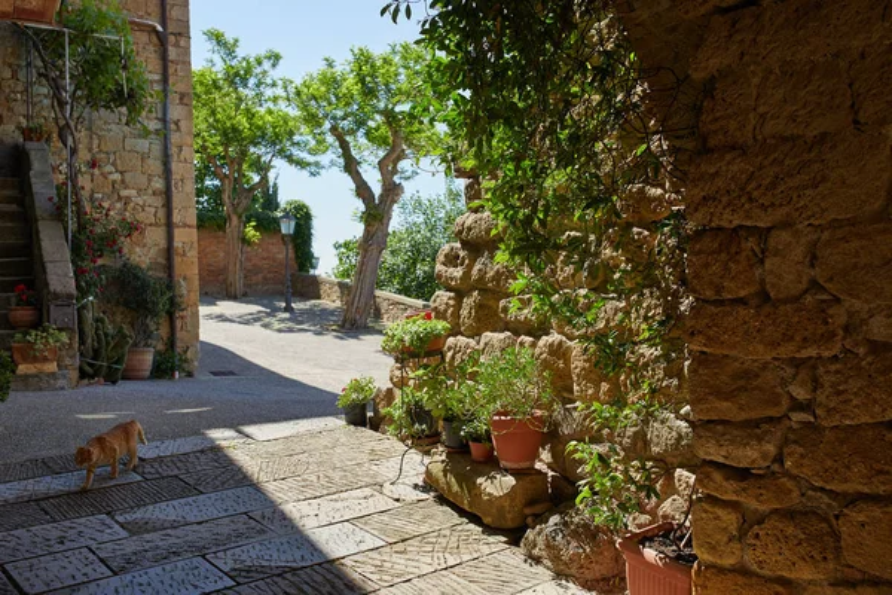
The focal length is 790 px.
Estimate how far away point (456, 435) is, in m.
4.129
